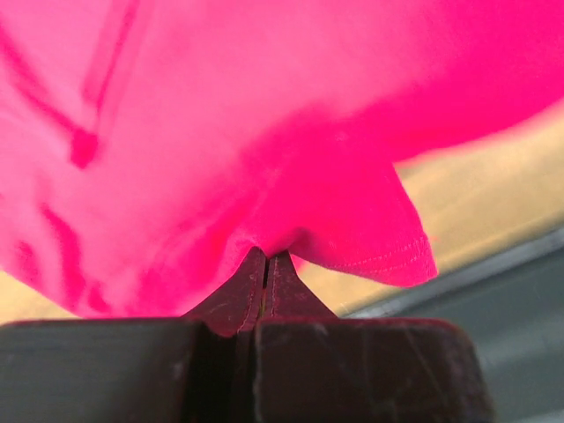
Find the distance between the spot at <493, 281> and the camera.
20.9 cm

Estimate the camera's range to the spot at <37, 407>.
2.9 cm

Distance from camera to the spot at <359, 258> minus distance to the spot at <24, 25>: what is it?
-2.5 cm

